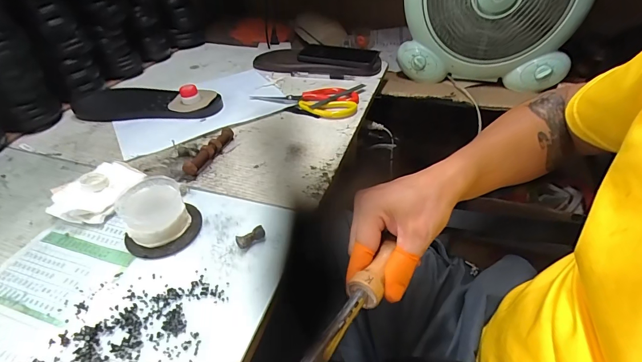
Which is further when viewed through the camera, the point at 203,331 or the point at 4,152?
the point at 4,152

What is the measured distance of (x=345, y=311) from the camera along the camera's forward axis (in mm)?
273

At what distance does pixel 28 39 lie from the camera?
1.854 feet

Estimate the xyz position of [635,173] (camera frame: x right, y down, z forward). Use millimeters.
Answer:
(233, -5, 257)

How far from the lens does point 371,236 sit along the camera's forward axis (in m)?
0.32

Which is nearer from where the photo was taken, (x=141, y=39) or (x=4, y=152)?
(x=4, y=152)

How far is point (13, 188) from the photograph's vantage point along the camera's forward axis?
0.47 metres

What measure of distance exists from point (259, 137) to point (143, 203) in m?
0.22

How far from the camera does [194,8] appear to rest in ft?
2.85

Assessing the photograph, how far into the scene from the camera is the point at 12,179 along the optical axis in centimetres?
48.9

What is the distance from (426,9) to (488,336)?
636 millimetres

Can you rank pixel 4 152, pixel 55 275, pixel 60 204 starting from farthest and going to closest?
pixel 4 152
pixel 60 204
pixel 55 275

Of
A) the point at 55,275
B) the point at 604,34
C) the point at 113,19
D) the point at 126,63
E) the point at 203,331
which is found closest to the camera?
the point at 203,331

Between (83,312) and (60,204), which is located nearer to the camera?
(83,312)

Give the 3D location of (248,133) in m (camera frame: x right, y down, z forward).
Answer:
(-0.119, -0.077, 0.569)

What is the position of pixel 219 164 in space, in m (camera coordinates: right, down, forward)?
(-0.147, -0.024, 0.504)

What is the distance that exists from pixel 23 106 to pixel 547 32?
0.95 metres

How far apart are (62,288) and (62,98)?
1.473ft

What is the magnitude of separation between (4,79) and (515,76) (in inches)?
36.63

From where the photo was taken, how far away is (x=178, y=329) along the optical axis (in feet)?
1.01

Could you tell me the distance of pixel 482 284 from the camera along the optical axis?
0.46m

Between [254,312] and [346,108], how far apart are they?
39.2 centimetres

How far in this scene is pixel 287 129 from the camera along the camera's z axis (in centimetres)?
57.3
